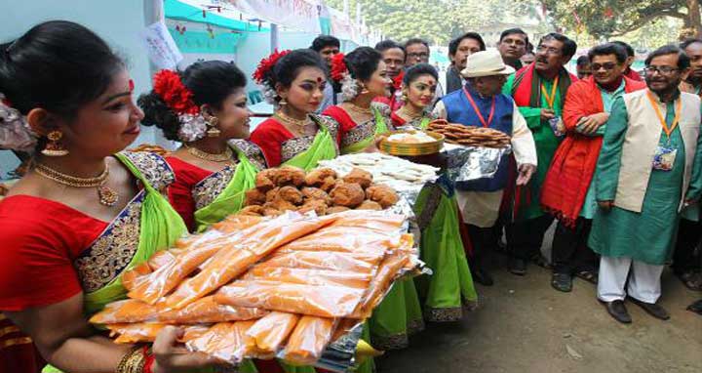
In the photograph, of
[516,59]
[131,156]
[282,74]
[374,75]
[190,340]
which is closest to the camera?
[190,340]

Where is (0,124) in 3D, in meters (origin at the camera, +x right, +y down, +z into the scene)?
(-0.79, -0.14, 1.00)

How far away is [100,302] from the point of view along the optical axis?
1126 mm

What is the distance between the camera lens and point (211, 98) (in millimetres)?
1856

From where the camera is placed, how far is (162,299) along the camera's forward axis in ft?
3.42

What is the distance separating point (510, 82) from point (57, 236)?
3866mm

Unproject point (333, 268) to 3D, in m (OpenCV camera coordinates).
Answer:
(-0.04, 0.20, 1.08)

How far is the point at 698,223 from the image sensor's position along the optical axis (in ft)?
12.2

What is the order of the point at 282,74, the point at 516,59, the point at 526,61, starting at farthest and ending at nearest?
the point at 526,61, the point at 516,59, the point at 282,74

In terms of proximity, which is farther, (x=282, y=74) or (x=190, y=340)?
(x=282, y=74)

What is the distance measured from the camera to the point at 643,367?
2820 mm

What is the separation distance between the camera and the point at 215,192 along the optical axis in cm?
181

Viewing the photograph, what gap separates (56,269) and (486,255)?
3.91m

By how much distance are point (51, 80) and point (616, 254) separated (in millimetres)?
3553

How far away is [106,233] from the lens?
3.80 ft

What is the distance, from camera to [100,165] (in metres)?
1.24

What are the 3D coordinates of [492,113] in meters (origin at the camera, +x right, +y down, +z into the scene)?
(1.12, -0.57, 3.50)

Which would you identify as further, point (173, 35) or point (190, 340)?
point (173, 35)

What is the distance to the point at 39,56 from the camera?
1.01 metres

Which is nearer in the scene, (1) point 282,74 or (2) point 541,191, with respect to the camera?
(1) point 282,74

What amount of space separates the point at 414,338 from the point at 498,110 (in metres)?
1.86

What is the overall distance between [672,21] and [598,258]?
157 ft

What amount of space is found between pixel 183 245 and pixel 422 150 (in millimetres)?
1511
